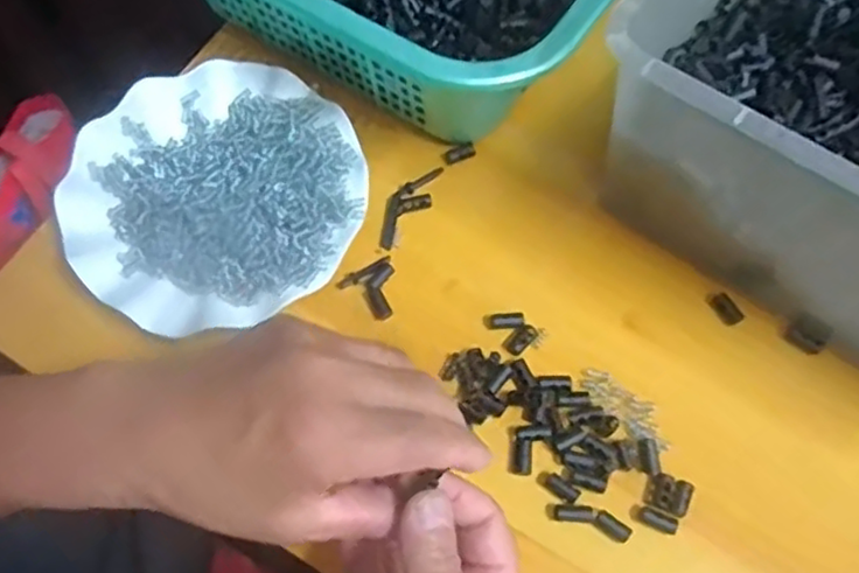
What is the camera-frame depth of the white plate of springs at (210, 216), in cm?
46.6
